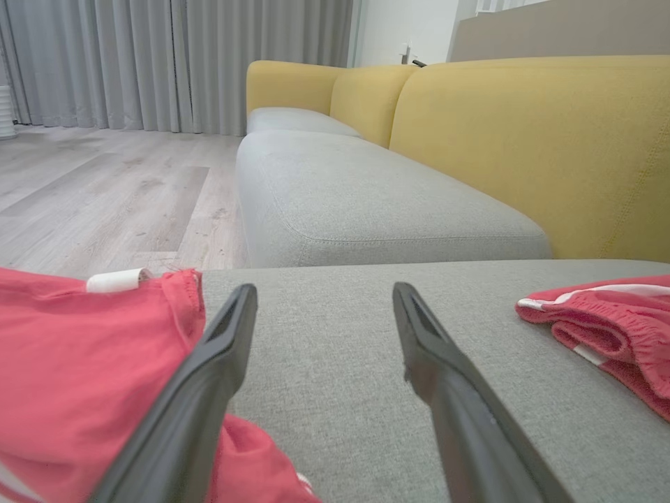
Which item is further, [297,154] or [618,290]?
[297,154]

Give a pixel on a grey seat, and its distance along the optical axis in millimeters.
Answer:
[364,203], 626 millimeters

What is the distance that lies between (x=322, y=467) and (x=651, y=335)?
0.718 ft

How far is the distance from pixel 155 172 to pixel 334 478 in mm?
2097

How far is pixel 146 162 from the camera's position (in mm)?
2079

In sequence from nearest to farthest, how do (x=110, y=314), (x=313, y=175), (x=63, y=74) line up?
(x=110, y=314) → (x=313, y=175) → (x=63, y=74)

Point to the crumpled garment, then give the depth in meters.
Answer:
[30, 356], 0.138 meters

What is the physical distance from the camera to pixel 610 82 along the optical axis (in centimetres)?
65.2

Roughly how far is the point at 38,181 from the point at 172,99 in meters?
1.824

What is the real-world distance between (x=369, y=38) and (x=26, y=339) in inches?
122.35

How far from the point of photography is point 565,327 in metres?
0.263

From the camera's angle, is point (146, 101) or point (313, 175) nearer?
point (313, 175)

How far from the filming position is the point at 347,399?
196 millimetres

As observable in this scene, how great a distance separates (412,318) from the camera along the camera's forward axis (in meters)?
0.087

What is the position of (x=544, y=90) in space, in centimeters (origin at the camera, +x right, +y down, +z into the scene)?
(47.4, -36.5, 79.0)

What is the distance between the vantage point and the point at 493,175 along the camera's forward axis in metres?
0.918

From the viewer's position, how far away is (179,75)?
3019mm

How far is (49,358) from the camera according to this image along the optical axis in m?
0.138

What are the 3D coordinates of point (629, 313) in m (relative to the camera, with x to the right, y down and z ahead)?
(0.205, 0.043, 0.236)
